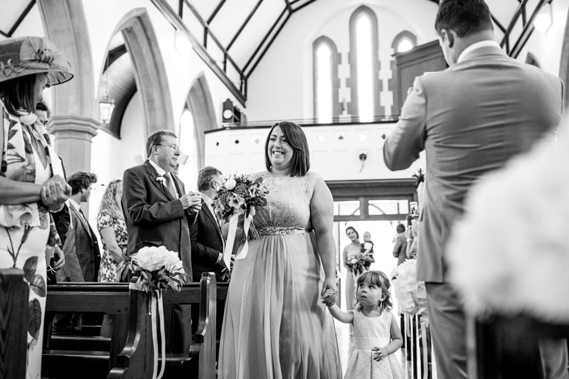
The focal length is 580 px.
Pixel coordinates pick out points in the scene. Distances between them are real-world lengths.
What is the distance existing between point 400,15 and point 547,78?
1755 centimetres

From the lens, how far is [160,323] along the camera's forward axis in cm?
332

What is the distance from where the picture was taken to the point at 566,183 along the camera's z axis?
0.72 metres

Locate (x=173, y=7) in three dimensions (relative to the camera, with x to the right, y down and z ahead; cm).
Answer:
(-242, -398, 1257)

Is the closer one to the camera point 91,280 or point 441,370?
point 441,370

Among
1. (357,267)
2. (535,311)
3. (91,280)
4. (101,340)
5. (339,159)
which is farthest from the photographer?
(339,159)

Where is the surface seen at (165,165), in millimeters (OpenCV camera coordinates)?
(-855, -172, 4160)

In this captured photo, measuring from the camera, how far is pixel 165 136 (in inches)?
163

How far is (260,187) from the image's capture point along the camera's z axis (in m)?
3.13

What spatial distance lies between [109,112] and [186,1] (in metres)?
4.63

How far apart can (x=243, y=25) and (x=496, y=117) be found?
15043mm

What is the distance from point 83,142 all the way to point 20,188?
6.96 m

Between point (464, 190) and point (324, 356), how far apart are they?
1.59 m

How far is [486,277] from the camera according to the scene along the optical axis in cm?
74

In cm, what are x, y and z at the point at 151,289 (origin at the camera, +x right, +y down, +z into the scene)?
(-66, 49, 285)

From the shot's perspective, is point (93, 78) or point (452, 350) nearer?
point (452, 350)

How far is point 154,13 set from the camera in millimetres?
11648

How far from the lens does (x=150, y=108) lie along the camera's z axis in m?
12.3

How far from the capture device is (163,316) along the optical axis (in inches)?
119

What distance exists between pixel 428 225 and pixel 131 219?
2490 millimetres

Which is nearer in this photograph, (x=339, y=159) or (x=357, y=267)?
(x=357, y=267)

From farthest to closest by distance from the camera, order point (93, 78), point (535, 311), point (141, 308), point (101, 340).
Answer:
point (93, 78) → point (101, 340) → point (141, 308) → point (535, 311)

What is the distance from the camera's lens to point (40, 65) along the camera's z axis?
252cm
